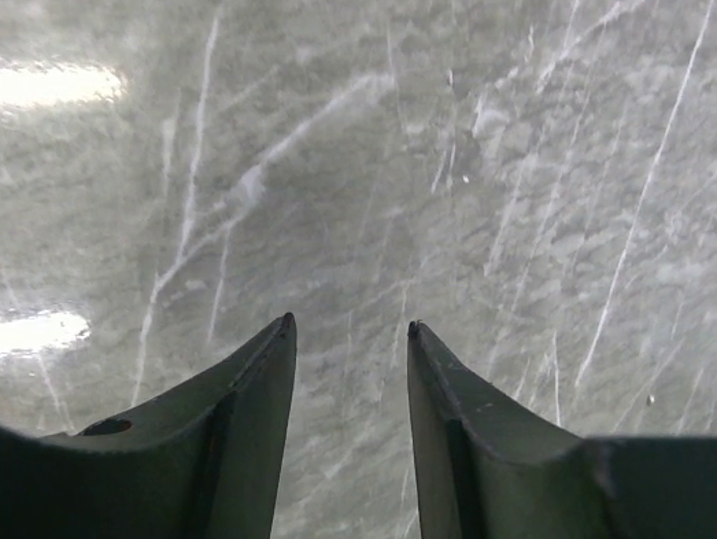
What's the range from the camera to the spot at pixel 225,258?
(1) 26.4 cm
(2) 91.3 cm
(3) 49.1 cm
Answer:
(1)
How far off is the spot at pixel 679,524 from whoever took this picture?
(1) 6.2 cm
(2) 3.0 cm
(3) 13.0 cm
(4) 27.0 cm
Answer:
(2)
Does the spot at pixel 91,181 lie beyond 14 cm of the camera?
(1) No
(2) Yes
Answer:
(2)
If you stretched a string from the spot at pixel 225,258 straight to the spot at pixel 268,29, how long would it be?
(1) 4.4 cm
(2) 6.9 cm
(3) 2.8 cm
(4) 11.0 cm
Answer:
(4)
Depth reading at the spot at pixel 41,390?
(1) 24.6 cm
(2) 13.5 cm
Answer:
(1)
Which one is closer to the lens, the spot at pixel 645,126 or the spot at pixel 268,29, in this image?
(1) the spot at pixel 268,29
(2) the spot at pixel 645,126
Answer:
(1)
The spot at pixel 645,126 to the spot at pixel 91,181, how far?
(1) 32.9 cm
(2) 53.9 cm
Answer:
(1)
